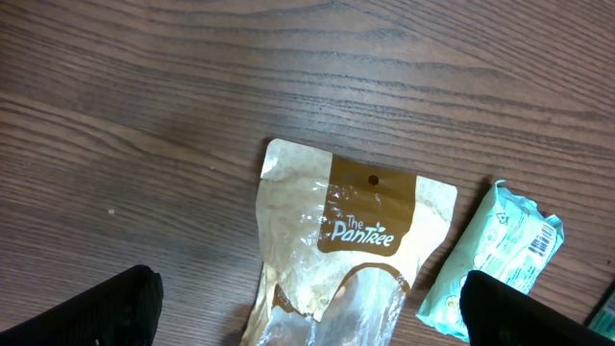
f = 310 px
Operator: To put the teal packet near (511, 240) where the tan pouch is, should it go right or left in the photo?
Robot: Left.
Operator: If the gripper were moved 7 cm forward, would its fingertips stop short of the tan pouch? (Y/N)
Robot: Y.
